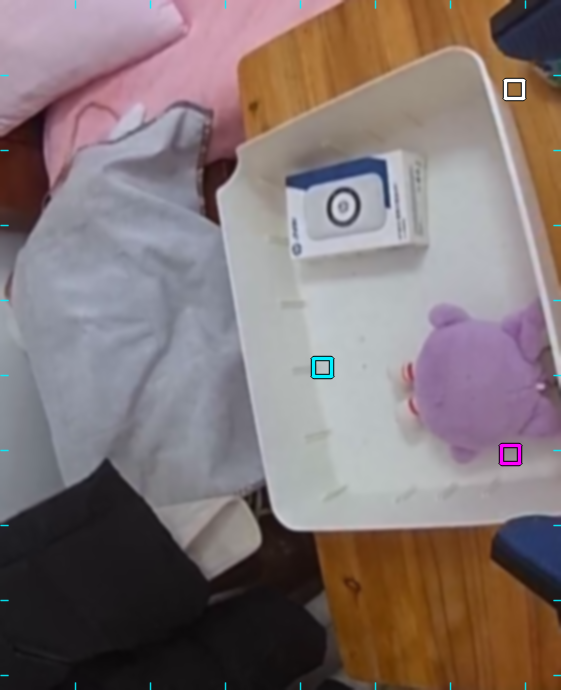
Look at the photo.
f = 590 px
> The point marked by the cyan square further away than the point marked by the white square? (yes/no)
Yes
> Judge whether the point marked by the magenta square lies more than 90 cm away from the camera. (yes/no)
No
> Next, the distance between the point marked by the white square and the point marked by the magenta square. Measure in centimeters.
30.5
